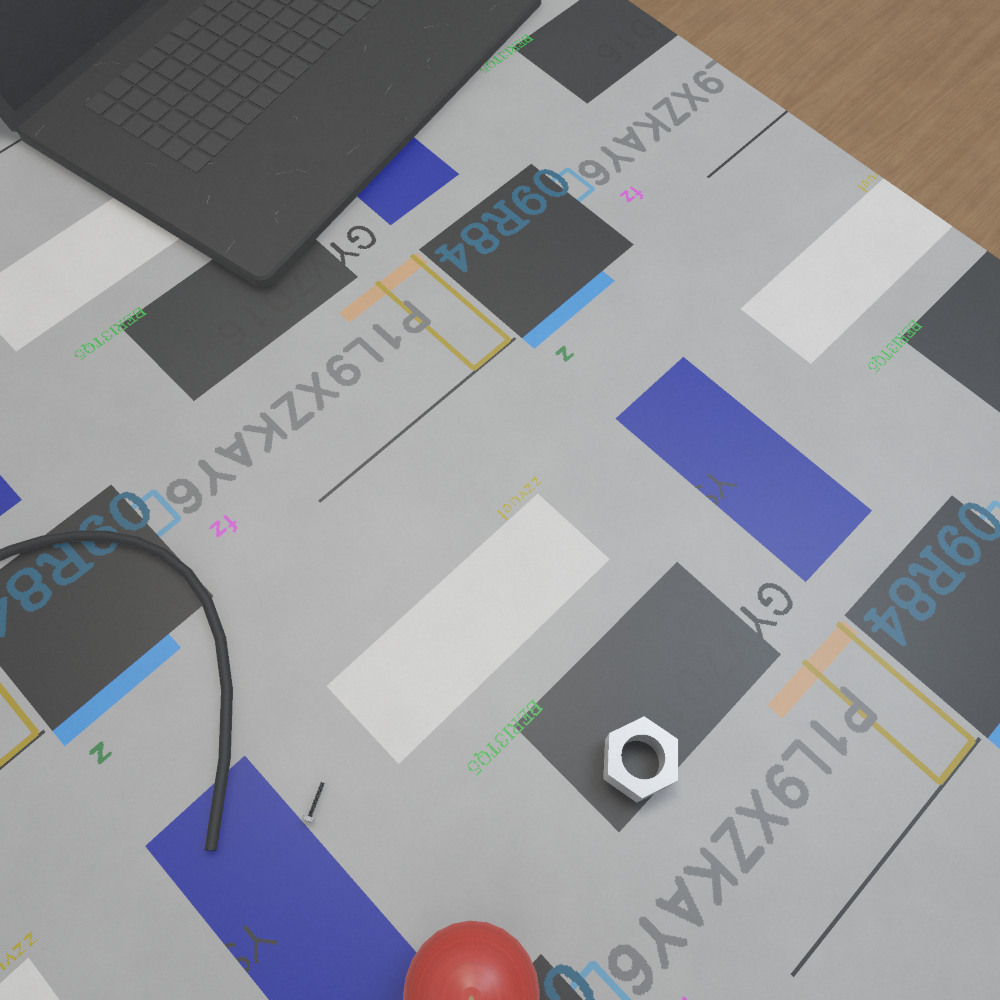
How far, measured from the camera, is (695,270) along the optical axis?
2.296ft

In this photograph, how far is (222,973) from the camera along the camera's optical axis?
51.0cm

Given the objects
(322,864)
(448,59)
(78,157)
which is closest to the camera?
(322,864)

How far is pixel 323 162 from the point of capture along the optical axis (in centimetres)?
71.6

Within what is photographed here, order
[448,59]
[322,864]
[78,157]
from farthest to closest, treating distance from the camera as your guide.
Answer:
[448,59]
[78,157]
[322,864]

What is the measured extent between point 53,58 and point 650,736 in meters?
0.647

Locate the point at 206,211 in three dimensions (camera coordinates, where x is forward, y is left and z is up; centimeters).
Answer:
(69.6, 20.9, 20.5)

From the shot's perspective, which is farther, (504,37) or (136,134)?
(504,37)

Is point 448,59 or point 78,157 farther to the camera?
point 448,59

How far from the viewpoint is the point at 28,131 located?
72.2 centimetres

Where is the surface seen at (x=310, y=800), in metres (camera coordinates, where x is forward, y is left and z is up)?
(0.546, 0.106, -0.168)

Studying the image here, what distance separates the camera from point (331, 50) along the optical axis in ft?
2.500

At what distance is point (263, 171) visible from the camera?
712 mm

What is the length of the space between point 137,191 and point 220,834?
1.477 ft

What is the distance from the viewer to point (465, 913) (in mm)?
525

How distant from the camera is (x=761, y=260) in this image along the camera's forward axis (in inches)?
27.74

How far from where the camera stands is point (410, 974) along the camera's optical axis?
18.64 inches

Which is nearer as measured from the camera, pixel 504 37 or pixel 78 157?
pixel 78 157

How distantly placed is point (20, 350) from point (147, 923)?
1.248 ft

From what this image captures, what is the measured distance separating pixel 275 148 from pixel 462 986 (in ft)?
1.881

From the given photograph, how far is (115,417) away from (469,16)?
1.399ft

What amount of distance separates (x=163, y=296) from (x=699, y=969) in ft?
1.779

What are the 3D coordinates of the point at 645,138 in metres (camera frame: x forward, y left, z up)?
(0.749, -0.112, 0.277)
